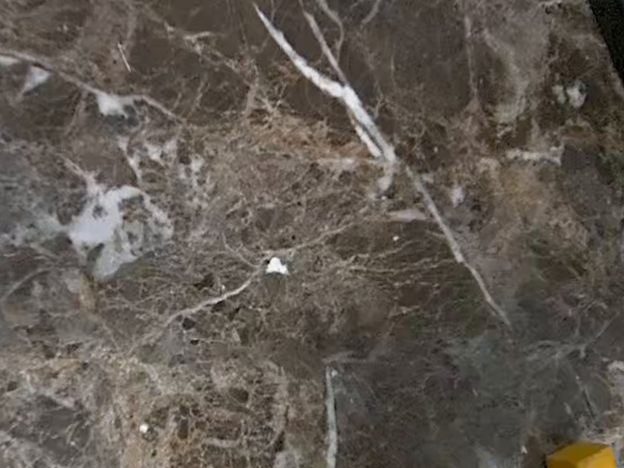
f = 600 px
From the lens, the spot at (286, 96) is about 22.6 cm away.
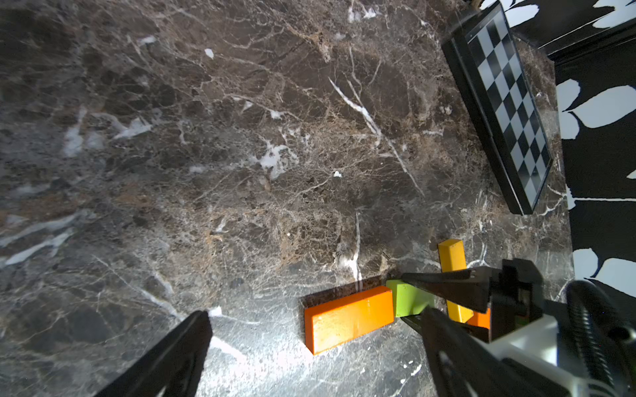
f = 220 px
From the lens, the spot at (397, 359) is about 23.2 cm away.
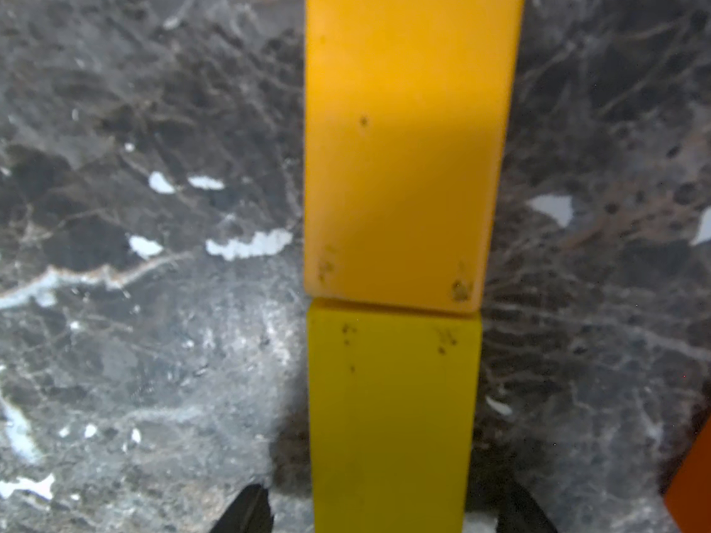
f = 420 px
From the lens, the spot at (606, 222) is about 7.3 cm away.
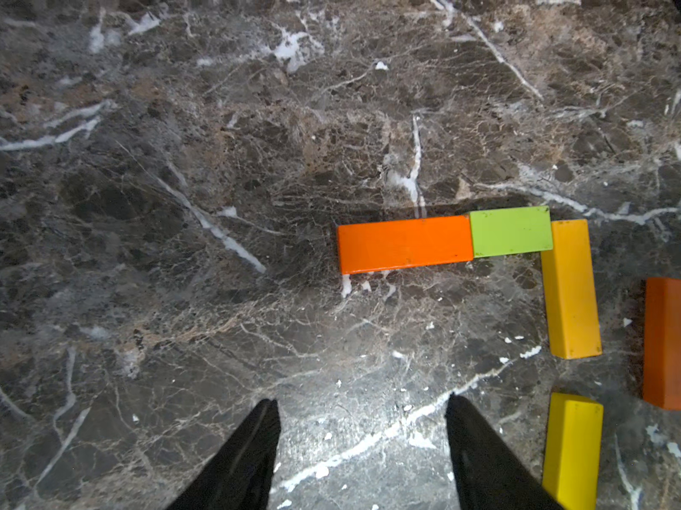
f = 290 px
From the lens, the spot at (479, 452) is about 7.0 cm away.
